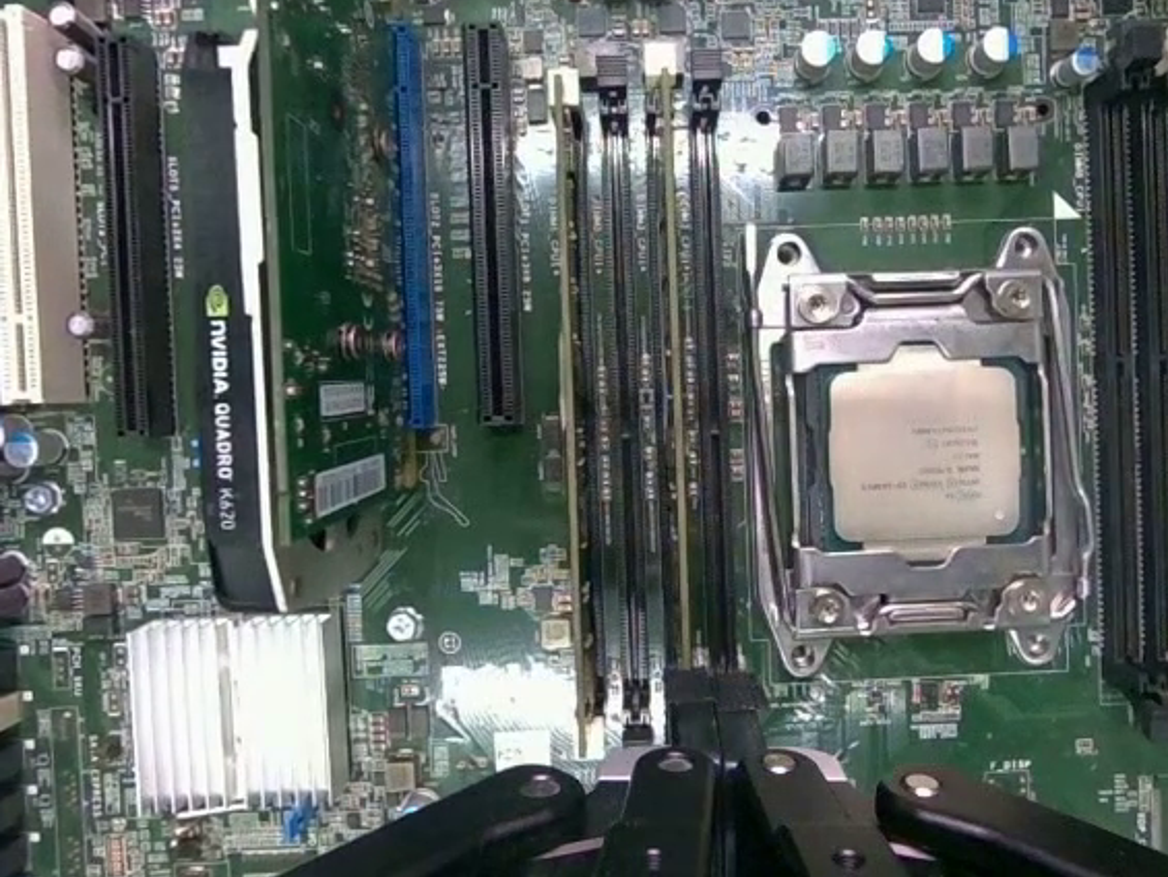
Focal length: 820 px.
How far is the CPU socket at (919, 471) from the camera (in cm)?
19.0
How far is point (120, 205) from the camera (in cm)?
18.2
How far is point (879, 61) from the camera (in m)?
0.18
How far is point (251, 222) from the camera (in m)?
0.12
